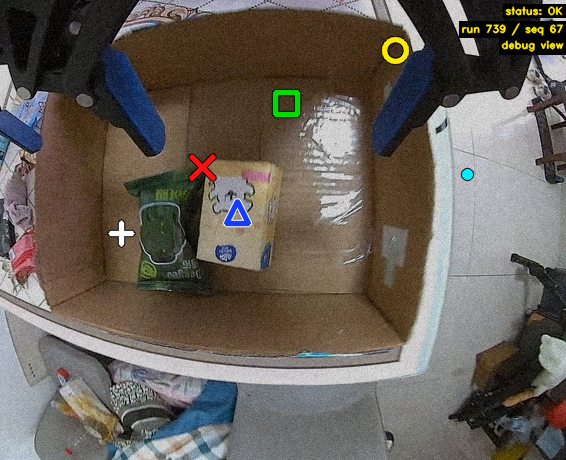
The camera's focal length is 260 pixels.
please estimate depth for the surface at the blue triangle 20.8 cm.
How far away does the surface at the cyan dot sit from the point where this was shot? 94.1 cm.
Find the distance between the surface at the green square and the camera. 24.1 cm.
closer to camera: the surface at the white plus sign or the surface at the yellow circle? The surface at the yellow circle.
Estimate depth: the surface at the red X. 22.7 cm.
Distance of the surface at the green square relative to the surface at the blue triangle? 12.9 cm.
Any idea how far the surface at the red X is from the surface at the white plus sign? 13.2 cm.
